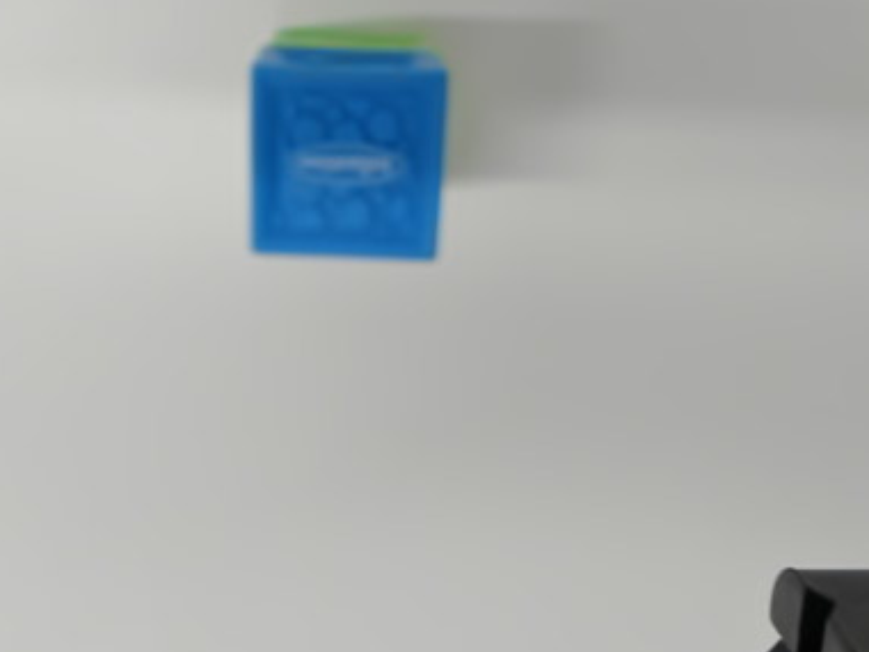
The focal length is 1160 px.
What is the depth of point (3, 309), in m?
0.44
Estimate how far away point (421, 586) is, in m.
0.47
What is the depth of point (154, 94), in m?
0.42
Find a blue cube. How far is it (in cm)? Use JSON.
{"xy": [348, 122], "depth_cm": 31.6}
